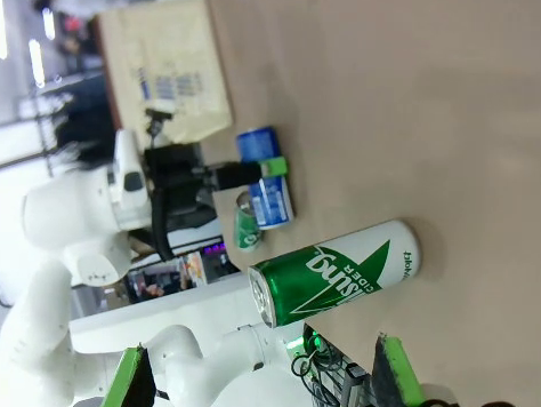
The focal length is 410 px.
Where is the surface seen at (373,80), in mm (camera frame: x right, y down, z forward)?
(85, -101, 328)

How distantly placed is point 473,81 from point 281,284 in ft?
0.599

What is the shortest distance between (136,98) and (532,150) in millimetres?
624

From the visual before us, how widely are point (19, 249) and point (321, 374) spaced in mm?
1912

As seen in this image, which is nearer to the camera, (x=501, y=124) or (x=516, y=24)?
(x=516, y=24)

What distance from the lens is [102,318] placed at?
1.802 metres

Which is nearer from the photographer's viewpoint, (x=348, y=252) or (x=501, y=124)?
(x=501, y=124)

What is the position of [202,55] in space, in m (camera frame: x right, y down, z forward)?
(-0.117, -0.261, 0.700)

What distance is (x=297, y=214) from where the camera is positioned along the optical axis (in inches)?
22.39

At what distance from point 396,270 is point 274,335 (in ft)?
2.230

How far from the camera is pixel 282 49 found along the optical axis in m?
0.477

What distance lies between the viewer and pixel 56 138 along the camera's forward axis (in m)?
1.683

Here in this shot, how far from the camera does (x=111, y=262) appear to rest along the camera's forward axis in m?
0.490

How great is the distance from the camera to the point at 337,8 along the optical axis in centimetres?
34.4

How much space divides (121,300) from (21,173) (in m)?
2.474

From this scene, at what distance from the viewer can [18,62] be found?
3.775 meters

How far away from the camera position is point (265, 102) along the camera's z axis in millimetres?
573

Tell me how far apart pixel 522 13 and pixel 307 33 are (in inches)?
10.18

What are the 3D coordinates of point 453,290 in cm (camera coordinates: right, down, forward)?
(14.1, 6.5, 29.4)

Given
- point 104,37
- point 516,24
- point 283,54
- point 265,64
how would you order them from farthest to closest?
point 104,37 → point 265,64 → point 283,54 → point 516,24

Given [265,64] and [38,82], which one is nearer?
[265,64]

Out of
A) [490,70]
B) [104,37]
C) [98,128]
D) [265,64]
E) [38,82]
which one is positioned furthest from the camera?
[38,82]

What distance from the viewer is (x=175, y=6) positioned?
26.17 inches
